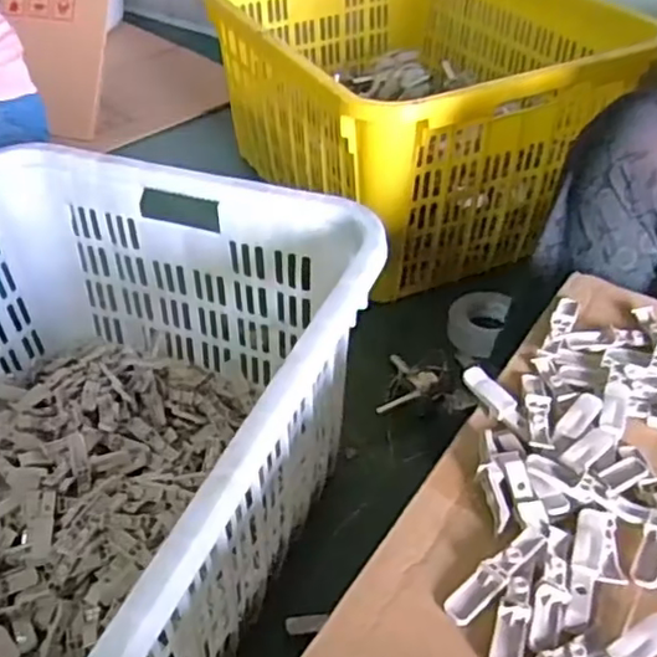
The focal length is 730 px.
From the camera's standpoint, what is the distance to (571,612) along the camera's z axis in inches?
20.91

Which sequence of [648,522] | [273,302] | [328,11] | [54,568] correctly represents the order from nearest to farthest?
1. [648,522]
2. [54,568]
3. [273,302]
4. [328,11]

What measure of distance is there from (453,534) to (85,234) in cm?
71.5

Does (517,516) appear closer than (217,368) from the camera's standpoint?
Yes

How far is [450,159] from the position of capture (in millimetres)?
1219

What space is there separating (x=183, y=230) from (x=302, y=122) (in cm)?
49.6

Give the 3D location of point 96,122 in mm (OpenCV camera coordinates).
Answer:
(-605, -536, 1883)

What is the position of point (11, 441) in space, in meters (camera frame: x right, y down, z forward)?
(-0.426, 0.152, 0.947)

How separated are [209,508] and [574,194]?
56.9cm

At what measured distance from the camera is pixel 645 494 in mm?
619

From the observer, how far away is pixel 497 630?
52.1cm

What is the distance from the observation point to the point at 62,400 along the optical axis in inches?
40.08

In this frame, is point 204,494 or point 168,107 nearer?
point 204,494

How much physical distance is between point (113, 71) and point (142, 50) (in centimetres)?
16.5

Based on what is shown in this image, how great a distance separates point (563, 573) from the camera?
1.817 feet

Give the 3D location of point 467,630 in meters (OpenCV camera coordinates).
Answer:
(0.100, 0.218, 0.525)

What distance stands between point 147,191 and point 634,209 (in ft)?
1.946

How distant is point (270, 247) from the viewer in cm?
92.7

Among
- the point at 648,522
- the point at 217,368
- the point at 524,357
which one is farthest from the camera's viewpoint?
the point at 217,368

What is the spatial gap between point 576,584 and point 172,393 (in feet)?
2.230

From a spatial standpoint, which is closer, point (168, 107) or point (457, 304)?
point (457, 304)

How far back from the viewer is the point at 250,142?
1735 mm

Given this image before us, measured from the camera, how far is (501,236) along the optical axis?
1436 mm
